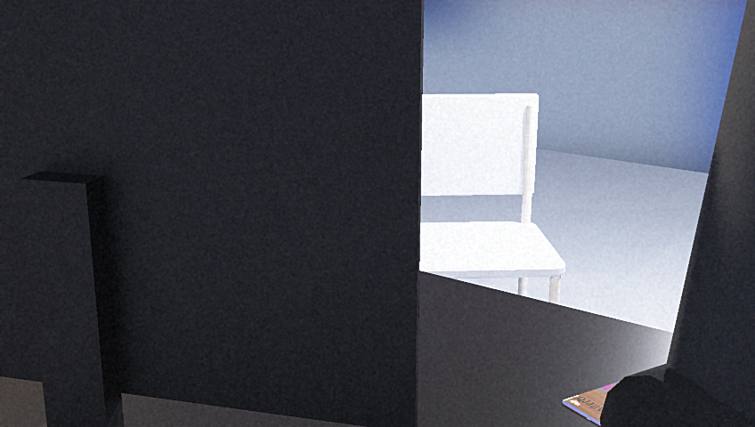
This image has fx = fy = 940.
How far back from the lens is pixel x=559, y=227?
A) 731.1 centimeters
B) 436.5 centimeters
B
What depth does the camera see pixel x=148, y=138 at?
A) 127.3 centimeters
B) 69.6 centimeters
B
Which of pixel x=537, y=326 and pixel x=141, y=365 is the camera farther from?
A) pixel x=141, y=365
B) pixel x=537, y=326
B
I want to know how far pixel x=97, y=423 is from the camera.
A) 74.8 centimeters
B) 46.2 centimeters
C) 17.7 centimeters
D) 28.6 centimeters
A
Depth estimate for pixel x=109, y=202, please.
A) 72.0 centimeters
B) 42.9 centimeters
A
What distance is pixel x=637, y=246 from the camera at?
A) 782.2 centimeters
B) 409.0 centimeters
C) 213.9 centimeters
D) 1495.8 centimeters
B
